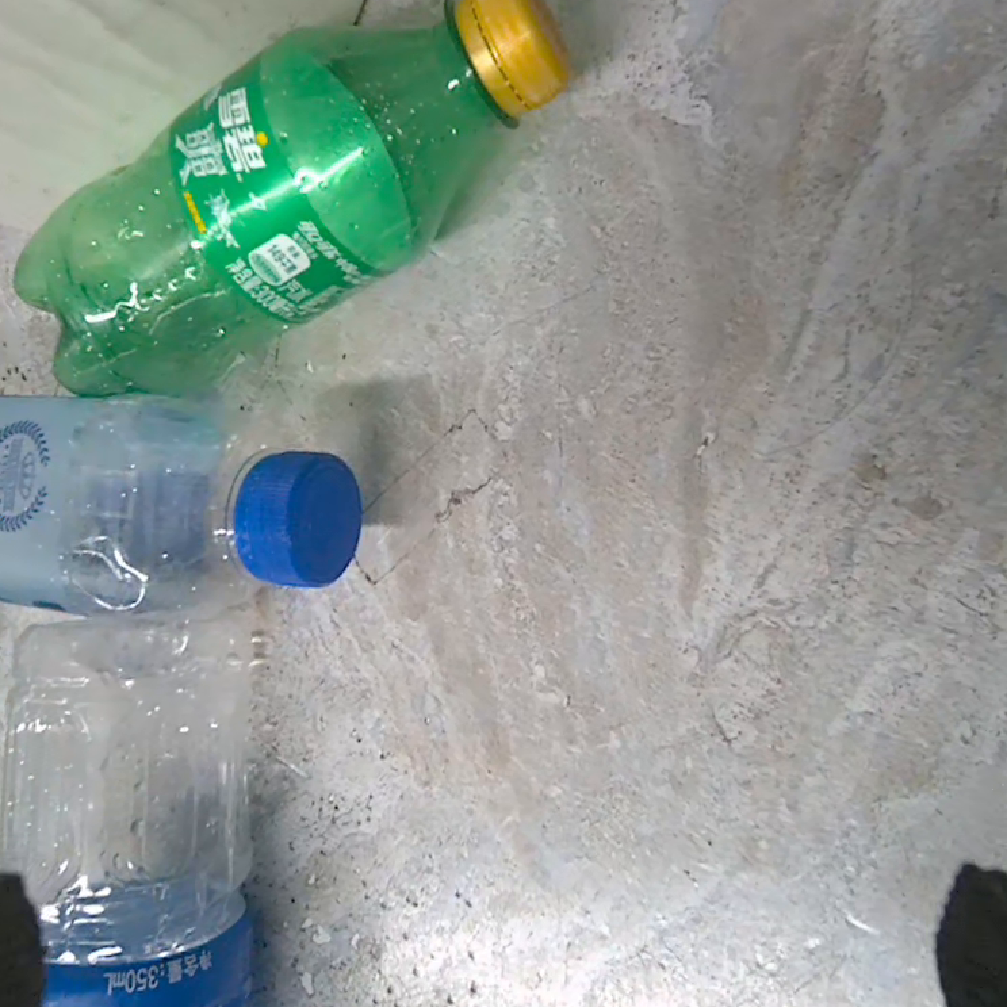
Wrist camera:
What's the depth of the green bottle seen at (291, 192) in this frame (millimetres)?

214 mm

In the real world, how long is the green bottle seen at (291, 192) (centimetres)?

14.8 cm

